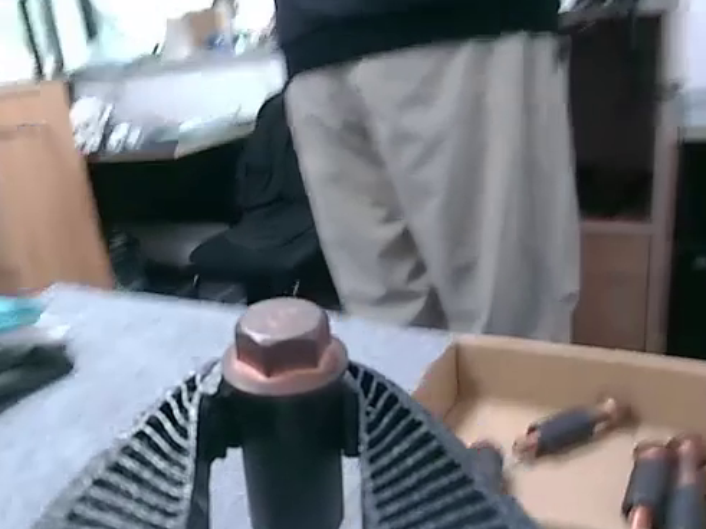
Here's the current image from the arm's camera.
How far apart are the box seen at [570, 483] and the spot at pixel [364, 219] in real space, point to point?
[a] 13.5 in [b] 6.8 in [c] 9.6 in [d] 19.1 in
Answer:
d
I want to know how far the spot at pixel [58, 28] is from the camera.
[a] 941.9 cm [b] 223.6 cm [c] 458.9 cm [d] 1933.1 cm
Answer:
b
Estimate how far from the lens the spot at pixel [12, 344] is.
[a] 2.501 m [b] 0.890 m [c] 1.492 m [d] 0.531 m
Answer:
d
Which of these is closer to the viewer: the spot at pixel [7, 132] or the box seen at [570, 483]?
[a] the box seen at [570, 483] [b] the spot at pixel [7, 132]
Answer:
a
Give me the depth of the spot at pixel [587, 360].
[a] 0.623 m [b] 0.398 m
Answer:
b
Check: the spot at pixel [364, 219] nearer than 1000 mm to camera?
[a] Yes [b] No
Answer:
a
